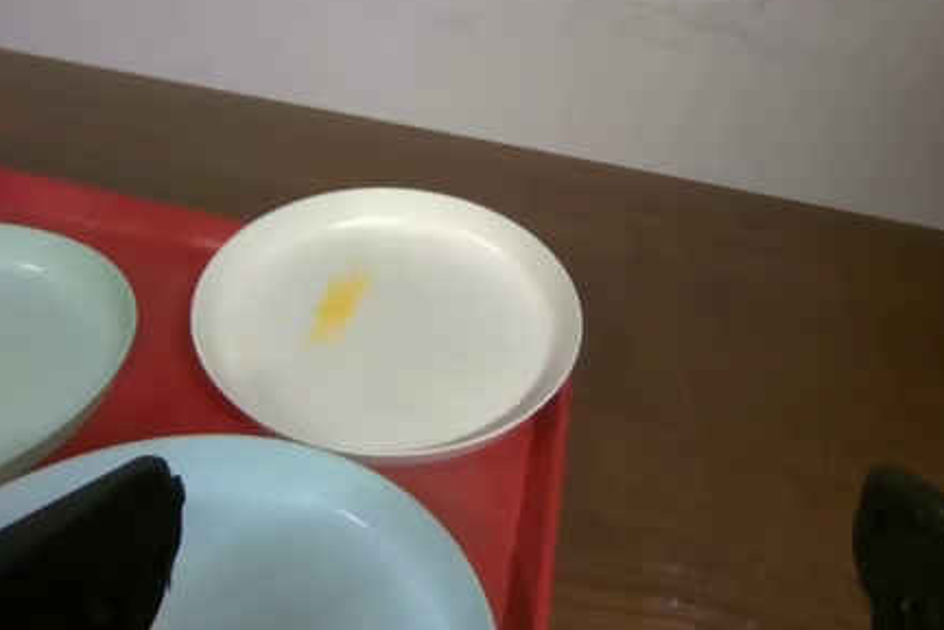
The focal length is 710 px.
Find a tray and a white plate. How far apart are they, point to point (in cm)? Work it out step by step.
Tray: pixel (488, 491), depth ≈ 29.5 cm
White plate: pixel (385, 322), depth ≈ 36.3 cm
Difference in the image plane ≈ 8.3 cm
Depth difference = 36.3 − 29.5 = 6.8 cm
Distance = √(difference in the image plane² + depth difference²) = √(8.3² + 6.8²) = 10.7 cm
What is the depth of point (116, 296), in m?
0.336
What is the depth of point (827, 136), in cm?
59.7
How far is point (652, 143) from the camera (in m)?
0.615
